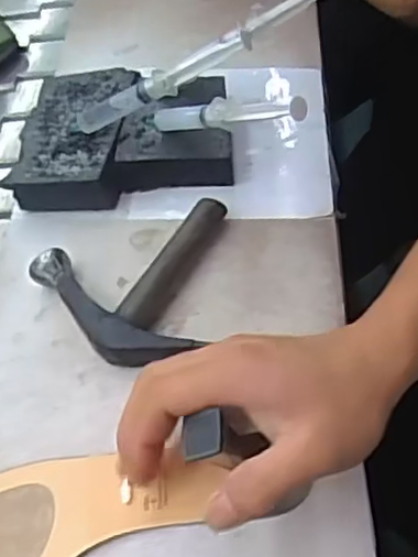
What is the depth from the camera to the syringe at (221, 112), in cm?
47.6
